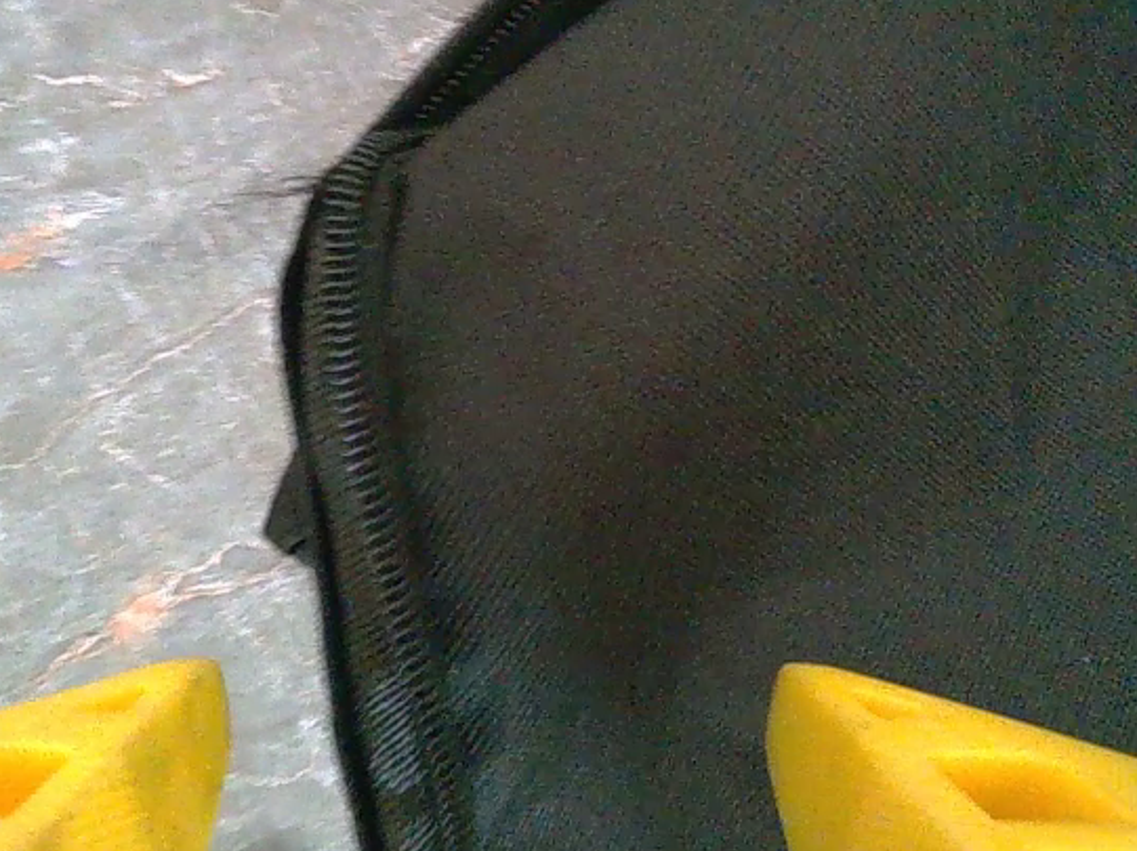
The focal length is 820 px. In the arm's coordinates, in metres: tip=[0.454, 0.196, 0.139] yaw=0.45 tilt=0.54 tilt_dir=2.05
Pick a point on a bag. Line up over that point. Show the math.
Bag: pixel (726, 305)
Going straight down, the gripper lands at: (510, 570)
Offset right in the image ≈ 0.030 m
Offset up in the image ≈ 0.048 m
Image right, in the arm's axes = (cos(yaw), sin(yaw)) = (cos(0.45), sin(0.45)) = (0.900, 0.435)
Image up, in the arm's axes = (-sin(yaw), cos(yaw)) = (-0.435, 0.900)
Move = offset right · image right + offset up · image up = 0.030 · (0.900, 0.435) + 0.048 · (-0.435, 0.900) = (0.006, 0.056) m
New position = tip + move = (0.454, 0.196) + (0.006, 0.056) = (0.460, 0.252) m
Distance to move = √(0.006² + 0.056²) = 0.056 m
Lined up to begin with (within 0.02 m)? 0.056 ≥ 0.02, so no
